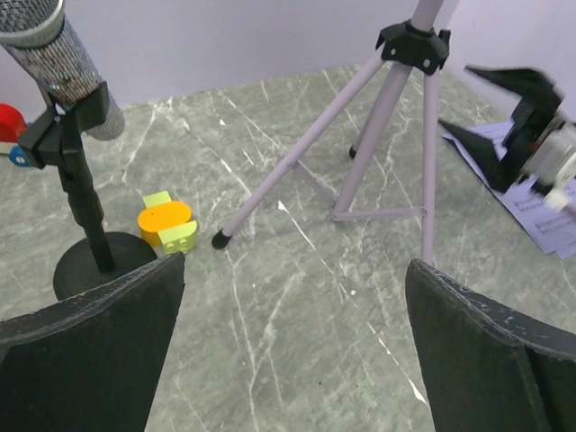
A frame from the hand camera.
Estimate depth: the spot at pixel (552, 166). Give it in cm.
34.0

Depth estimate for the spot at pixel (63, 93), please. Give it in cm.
28.8

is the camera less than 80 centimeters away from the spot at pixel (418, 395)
yes

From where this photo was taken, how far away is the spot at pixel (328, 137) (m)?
0.686

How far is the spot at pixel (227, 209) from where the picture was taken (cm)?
55.0

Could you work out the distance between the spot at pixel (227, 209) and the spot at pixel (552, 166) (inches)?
15.3

